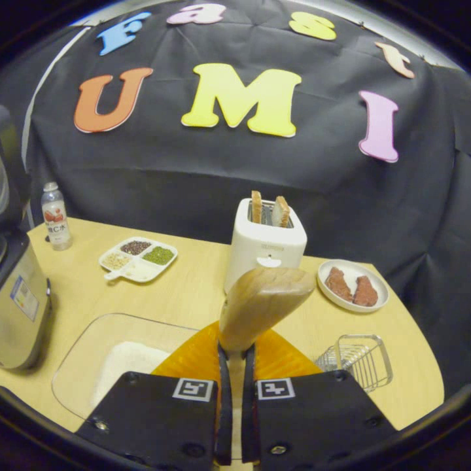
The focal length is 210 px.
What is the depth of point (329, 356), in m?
0.202
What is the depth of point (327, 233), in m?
0.667
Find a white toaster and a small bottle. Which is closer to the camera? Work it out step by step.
White toaster: at (265, 246), depth ~ 31.2 cm
Small bottle: at (53, 208), depth ~ 36.1 cm
Compare the depths: 31.2 < 36.1
Closer: white toaster
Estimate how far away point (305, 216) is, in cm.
64.4
